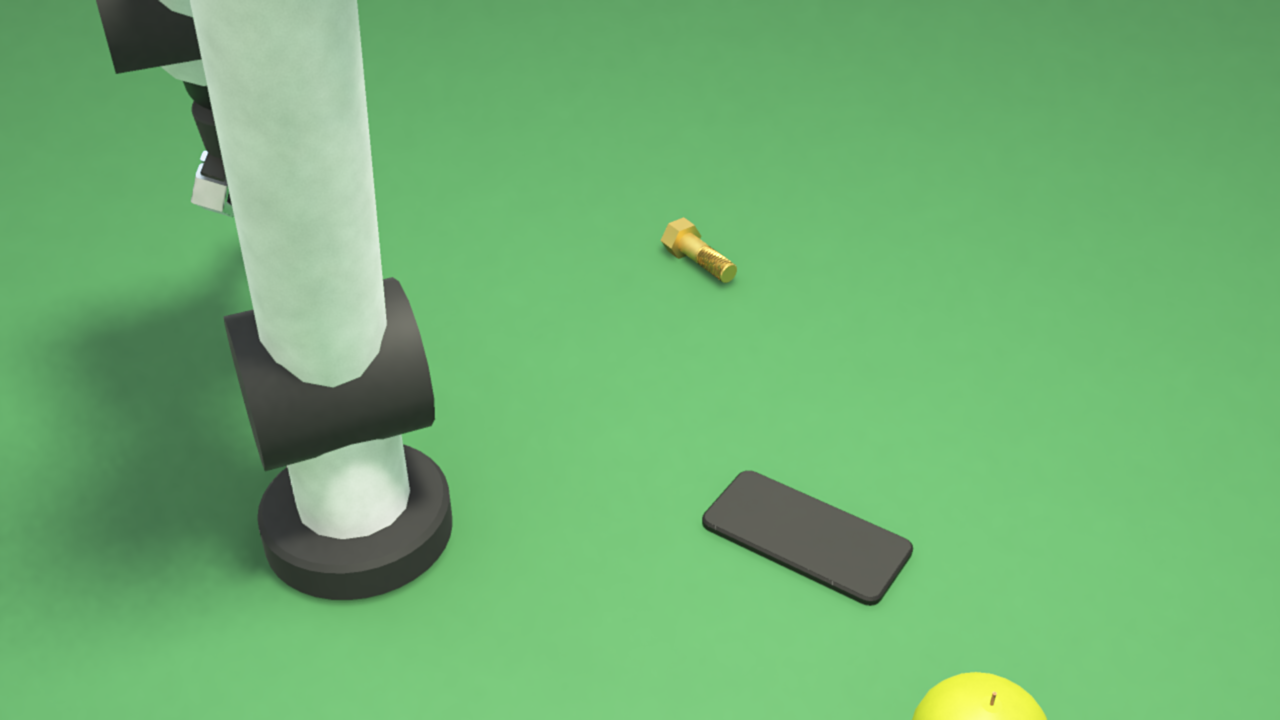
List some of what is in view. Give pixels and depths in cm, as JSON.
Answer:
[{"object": "phone", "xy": [809, 537], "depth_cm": 93.1}]

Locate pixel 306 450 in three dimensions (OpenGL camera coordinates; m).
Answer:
(-0.211, -0.057, -0.820)

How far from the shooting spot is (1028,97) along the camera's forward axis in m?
1.485

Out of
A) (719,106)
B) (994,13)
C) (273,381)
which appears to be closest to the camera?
(273,381)

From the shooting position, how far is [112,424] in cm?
103.8

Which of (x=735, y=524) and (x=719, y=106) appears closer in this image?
(x=735, y=524)

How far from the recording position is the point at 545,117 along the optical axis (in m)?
1.444

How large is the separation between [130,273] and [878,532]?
2.389 feet

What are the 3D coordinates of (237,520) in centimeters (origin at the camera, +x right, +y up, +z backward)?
(-29.6, -11.8, -95.4)

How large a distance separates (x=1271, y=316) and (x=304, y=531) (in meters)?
0.850

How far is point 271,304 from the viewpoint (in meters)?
0.751

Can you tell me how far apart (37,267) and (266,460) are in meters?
0.538

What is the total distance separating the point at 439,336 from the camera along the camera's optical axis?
1.129m

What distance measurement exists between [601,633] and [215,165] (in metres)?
0.444

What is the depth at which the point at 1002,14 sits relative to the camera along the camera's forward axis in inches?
65.55

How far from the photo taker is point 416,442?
1.022m

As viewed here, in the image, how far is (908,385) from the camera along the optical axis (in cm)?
107.8

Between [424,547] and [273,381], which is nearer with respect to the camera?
[273,381]
